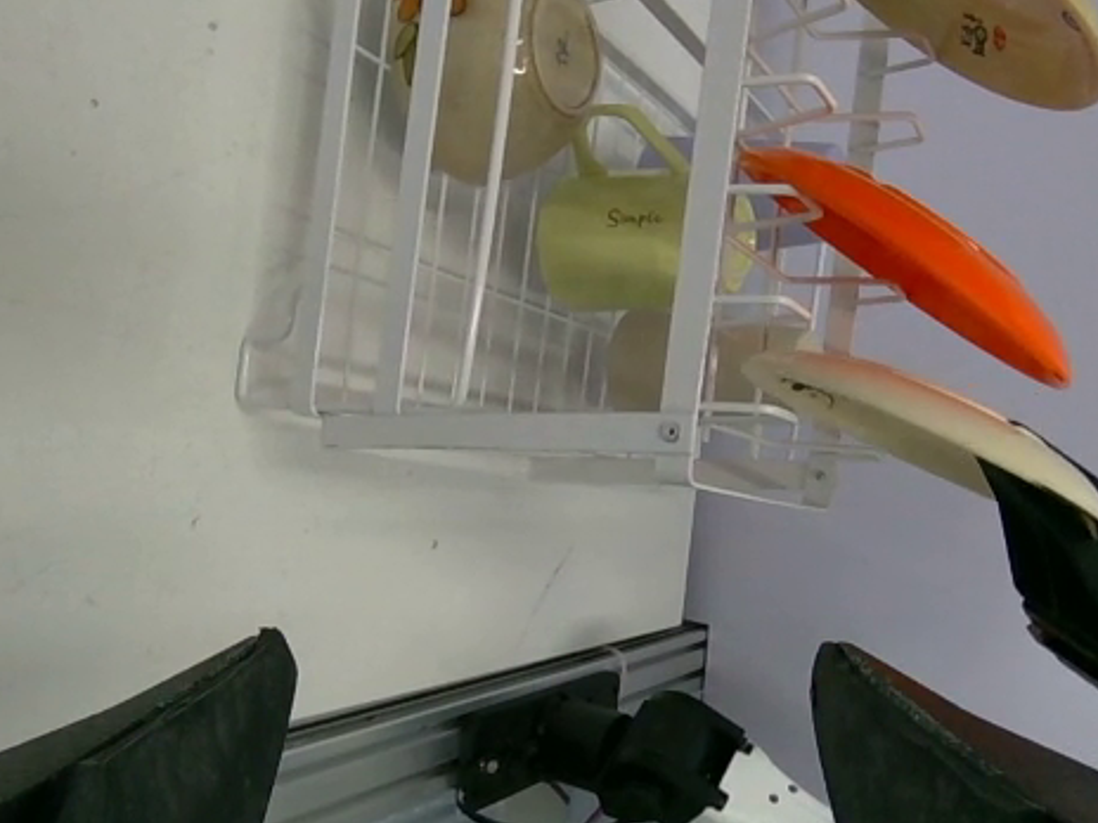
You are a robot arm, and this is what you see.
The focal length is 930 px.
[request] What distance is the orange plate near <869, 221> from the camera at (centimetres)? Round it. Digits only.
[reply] 31
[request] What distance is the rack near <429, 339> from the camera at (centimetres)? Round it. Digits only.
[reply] 55
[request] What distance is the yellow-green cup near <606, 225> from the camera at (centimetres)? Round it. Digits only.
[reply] 53
